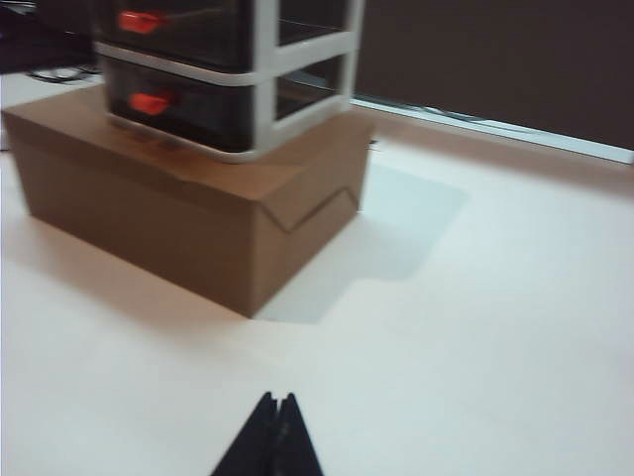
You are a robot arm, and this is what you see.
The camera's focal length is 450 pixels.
Query: I'd like the distance from the camera to the spot at pixel (521, 324).
Result: 31.8 cm.
Query: Which has the lower depth value, the spot at pixel (187, 178) or the spot at pixel (416, 169)?
Result: The spot at pixel (187, 178).
Query: Looking at this photo, is the spot at pixel (94, 320) or the spot at pixel (11, 69) farther from where the picture was taken?
Result: The spot at pixel (11, 69).
Query: How far does the spot at pixel (250, 284) lie from the point of view of this shot?
Result: 28.6 cm.
